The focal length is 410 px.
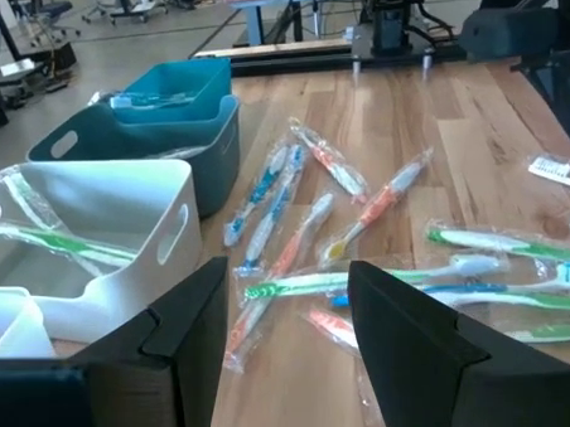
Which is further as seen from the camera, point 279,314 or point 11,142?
point 11,142

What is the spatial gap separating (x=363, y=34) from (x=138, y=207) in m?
0.58

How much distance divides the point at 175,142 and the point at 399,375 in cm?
44.7

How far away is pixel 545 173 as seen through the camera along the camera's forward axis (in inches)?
15.42

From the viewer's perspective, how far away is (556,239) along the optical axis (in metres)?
0.33

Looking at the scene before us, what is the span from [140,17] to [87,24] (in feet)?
2.32

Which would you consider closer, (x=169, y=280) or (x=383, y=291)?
(x=383, y=291)

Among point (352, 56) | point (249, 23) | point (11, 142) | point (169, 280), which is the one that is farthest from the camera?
point (11, 142)

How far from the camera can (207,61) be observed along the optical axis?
606 mm

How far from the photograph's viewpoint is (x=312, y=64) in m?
0.70

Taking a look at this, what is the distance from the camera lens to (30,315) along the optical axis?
0.24 metres

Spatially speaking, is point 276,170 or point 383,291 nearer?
point 383,291

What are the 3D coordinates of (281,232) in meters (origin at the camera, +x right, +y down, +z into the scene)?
(-0.004, 0.017, 0.370)

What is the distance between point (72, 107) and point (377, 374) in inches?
144.86

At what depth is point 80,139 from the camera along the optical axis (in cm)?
46.3

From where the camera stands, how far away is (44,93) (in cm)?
357.6

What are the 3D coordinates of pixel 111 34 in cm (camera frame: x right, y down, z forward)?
(-217.8, -224.7, 494.2)

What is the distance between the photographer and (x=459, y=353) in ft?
0.21

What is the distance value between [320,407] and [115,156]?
1.313 feet

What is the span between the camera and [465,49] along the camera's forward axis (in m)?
0.33

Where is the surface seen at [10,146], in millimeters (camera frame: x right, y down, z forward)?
(-1964, -479, 2760)

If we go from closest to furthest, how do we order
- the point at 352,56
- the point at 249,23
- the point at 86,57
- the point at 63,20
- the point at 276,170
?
1. the point at 276,170
2. the point at 352,56
3. the point at 249,23
4. the point at 86,57
5. the point at 63,20

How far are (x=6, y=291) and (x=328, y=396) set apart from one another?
21.5 centimetres
